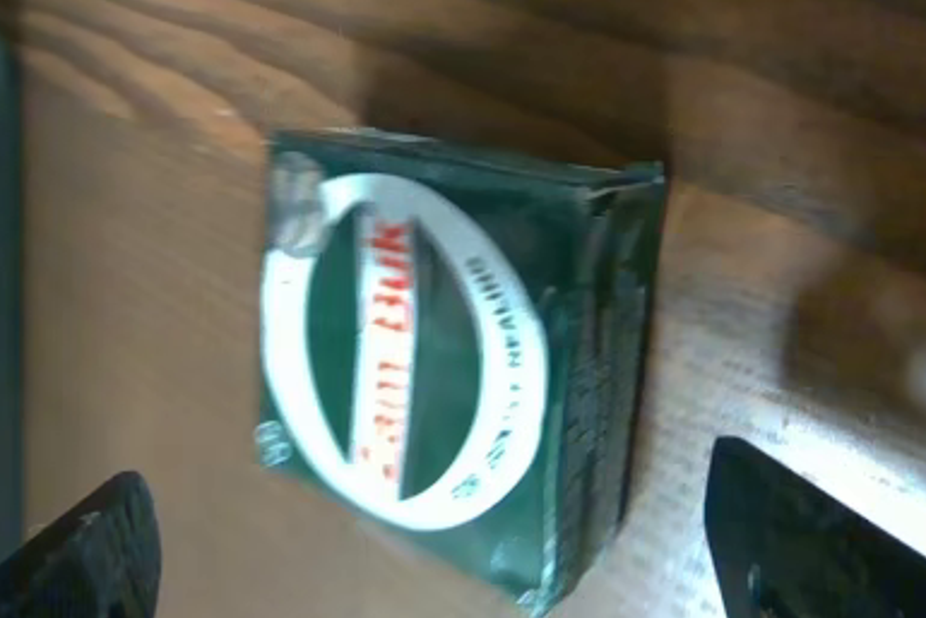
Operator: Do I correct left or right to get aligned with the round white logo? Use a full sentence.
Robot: Compared with the jaws, the round white logo is off to the right.
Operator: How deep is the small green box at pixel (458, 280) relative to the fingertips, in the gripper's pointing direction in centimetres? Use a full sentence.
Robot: Counting only the direction the gripper points, the small green box is ahead of the jaw tips by 2.6 centimetres.
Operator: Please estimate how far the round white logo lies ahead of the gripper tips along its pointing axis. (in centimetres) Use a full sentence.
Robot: Projected onto the approach axis, the distance from the fingertips to the round white logo comes to 1.6 centimetres.
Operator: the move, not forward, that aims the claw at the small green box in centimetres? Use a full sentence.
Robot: To line the gripper up with the small green box, it should move 0.7 centimetres right and 2.0 centimetres up.
